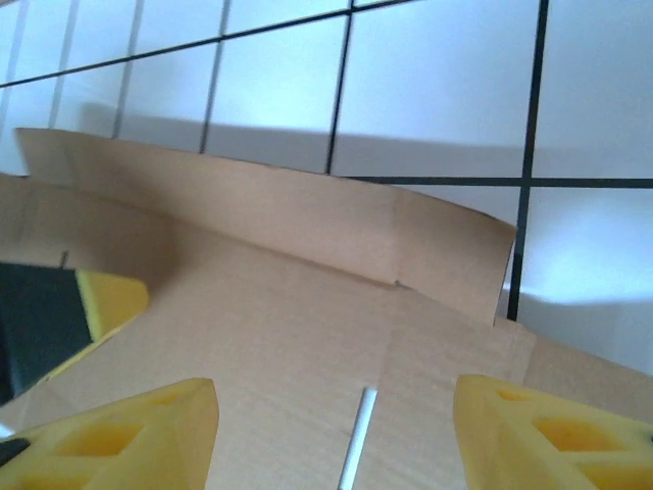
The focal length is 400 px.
Query: Length of the straight line joining point (488, 67) and point (221, 141) in millimeters?
Result: Approx. 164 millimetres.
Query: what is distance of point (221, 141) to the camera
Use millimeters.
Result: Approx. 264 millimetres.
Query: Depth ordering question: point (105, 30) in front of point (288, 61) relative to the camera? Return a boolean.
Result: False
Query: need distance point (64, 378) to point (645, 132)
Use millimeters.
Result: Approx. 391 millimetres.
Query: What's the camera depth reading for point (64, 378) in millimeters?
Result: Approx. 310 millimetres.
Query: What distance is point (645, 132) from the camera at in millimeters?
Result: Approx. 158 millimetres.
Query: Please report the distance between the lens and point (506, 366). Use millimeters.
Result: Approx. 169 millimetres.
Query: Depth to point (488, 67), please. Use millimeters.
Result: Approx. 190 millimetres.
